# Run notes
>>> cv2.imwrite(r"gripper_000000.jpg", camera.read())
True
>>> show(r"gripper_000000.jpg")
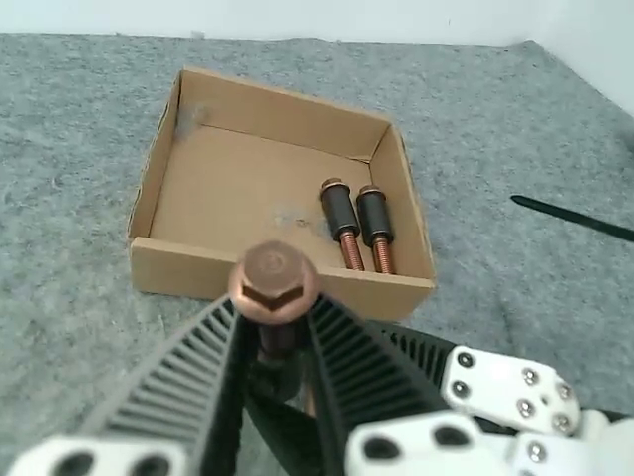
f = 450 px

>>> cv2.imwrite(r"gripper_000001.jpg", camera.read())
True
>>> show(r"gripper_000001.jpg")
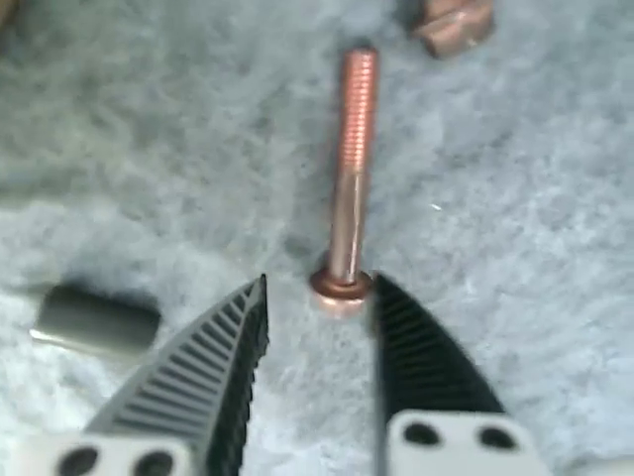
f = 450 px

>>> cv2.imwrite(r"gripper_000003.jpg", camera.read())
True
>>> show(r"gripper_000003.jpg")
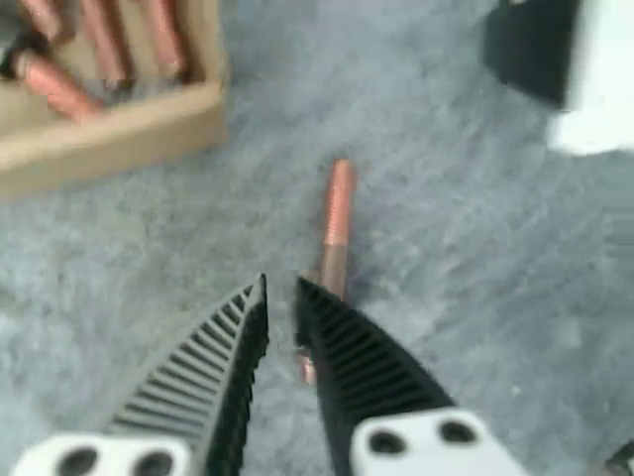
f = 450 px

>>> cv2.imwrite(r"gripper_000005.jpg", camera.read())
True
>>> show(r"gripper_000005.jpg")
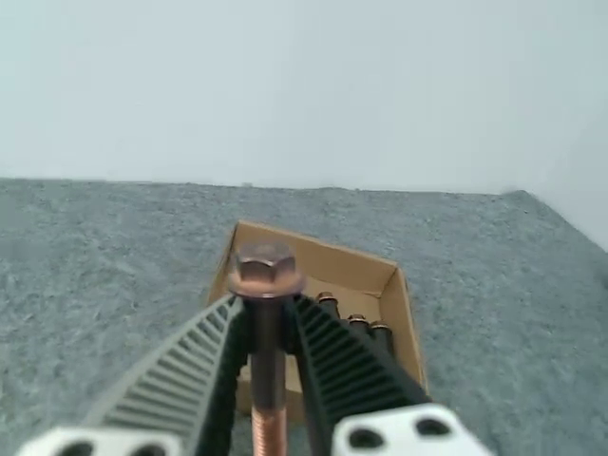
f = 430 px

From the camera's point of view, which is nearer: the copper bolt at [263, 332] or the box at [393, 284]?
The copper bolt is in front.
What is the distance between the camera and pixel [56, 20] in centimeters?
Estimated at 36.9 centimeters.
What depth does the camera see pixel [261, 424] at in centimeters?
Maybe 13.7 centimeters.
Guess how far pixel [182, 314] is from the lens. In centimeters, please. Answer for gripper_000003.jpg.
15.2 centimeters from the camera.
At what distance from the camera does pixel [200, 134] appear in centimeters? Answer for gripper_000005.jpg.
Around 47.9 centimeters.
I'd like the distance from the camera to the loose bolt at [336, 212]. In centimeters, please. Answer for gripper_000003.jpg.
Close to 15.9 centimeters.
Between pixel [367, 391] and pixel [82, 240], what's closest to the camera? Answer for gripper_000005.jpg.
Pixel [367, 391] is nearer the lens.
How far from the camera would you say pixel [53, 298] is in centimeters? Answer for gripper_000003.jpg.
That's 14.9 centimeters.
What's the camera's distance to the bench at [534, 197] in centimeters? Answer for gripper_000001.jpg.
That's 13.4 centimeters.
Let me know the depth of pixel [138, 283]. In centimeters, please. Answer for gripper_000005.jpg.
The camera is 33.9 centimeters from pixel [138, 283].
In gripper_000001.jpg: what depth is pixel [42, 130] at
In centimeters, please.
12.0 centimeters from the camera.
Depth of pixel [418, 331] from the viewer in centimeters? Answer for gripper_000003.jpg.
Pixel [418, 331] sits about 16.6 centimeters away.
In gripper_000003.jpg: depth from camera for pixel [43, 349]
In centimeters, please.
Its depth is about 14.8 centimeters.
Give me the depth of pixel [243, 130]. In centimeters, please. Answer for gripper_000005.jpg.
Somewhere near 49.4 centimeters.
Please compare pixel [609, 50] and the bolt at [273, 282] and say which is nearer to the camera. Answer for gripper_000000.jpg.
the bolt at [273, 282]
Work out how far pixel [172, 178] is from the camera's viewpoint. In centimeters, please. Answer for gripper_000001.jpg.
It's 12.8 centimeters away.
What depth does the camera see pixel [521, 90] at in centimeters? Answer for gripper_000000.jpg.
About 54.4 centimeters.
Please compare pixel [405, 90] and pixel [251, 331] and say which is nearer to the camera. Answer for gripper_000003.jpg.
Pixel [251, 331] is the nearer one.
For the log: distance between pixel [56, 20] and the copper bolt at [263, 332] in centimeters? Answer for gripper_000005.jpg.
About 38.2 centimeters.
